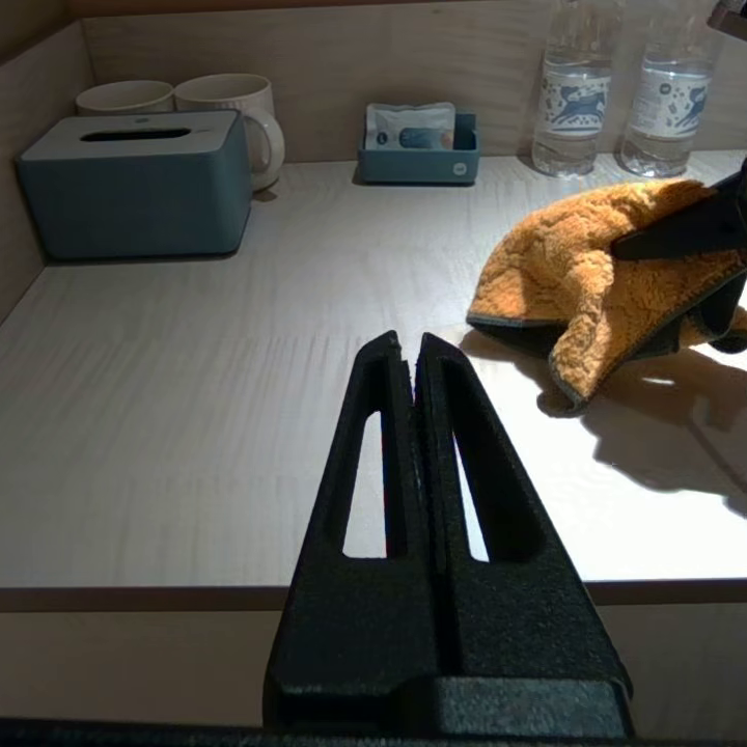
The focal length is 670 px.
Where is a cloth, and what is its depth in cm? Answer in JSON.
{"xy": [596, 271], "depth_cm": 37.8}
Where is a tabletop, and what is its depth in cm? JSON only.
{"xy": [149, 414], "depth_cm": 41.2}
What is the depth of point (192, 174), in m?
0.512
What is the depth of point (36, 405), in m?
0.425
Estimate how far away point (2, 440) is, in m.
0.400
